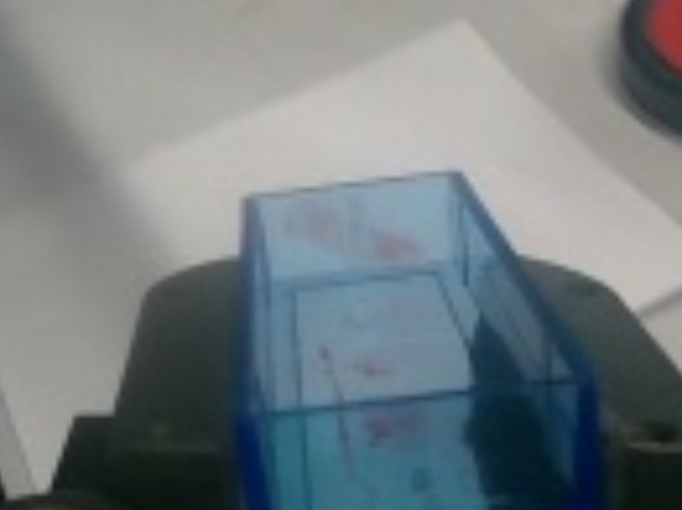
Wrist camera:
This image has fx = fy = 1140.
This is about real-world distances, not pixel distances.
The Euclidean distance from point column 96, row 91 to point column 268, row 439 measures 25.9 centimeters.
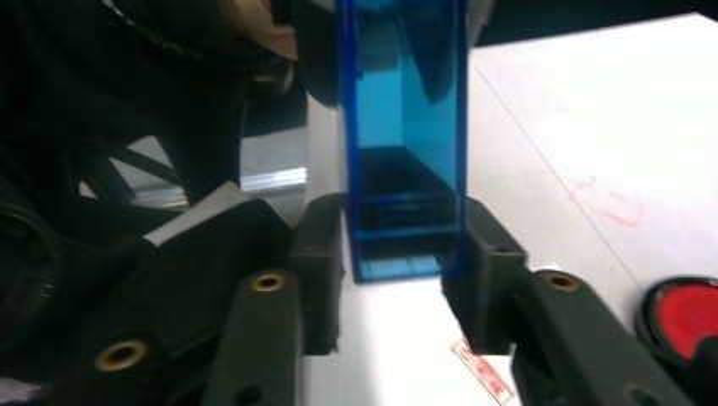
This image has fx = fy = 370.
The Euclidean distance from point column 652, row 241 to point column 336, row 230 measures 24.2 centimeters.
